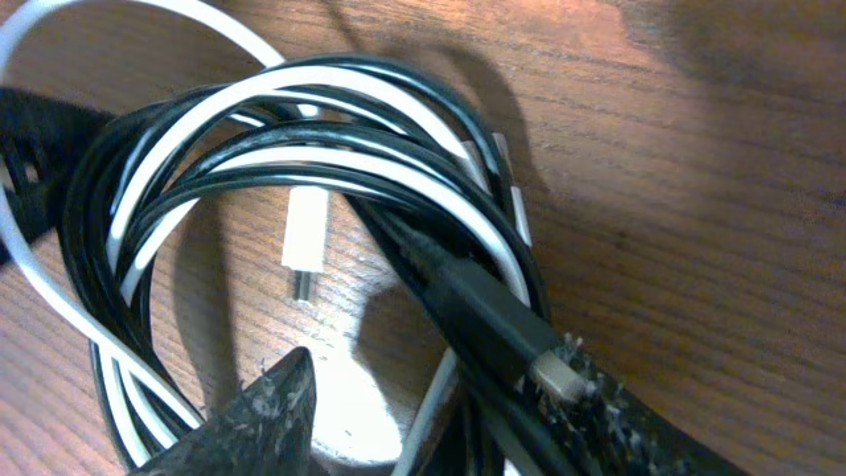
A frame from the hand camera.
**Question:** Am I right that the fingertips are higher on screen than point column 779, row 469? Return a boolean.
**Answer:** true

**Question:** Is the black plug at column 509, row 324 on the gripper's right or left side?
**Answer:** right

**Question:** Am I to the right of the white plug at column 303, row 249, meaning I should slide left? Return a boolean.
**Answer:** true

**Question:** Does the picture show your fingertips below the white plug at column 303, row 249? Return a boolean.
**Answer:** true

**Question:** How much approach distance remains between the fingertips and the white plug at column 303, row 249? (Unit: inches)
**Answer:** ~1.1 in

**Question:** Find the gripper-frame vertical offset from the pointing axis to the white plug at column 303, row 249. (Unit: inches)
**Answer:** up 0.9 in

